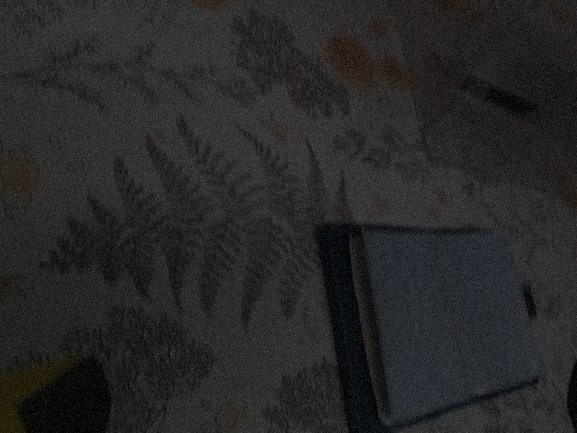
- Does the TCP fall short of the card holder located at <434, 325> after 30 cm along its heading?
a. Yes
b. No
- b.
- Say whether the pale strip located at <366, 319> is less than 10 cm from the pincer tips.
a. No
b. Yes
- a.
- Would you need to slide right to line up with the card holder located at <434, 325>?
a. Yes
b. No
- a.
